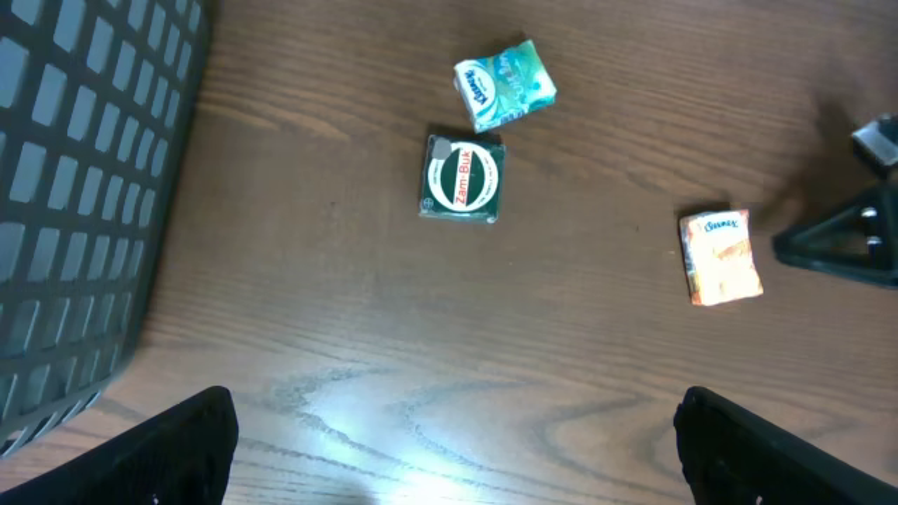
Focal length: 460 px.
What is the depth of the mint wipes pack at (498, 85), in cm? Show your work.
Physical size ≈ 6.9 cm
Opposite edges: (465, 100), (543, 67)
Apparent size = √((543 - 465)² + (100 - 67)²) = 85 px
Depth = focal length × physical size / apparent size = 460 × 6.9 / 85 = 37.3 cm
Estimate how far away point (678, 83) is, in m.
0.409
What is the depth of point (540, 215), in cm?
38.9
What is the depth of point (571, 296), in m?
0.387
